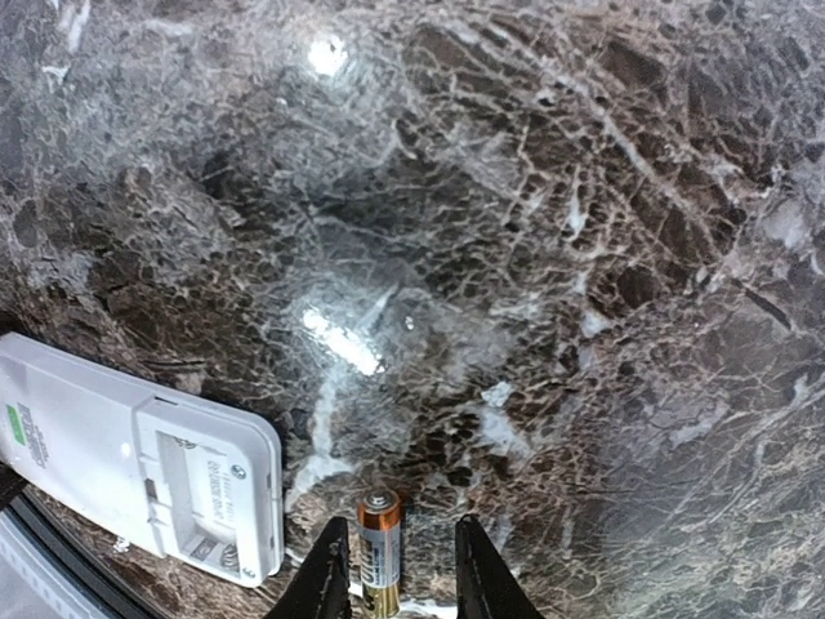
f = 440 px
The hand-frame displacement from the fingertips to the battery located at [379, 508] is 5 mm left, 5 mm up and 4 mm forward.
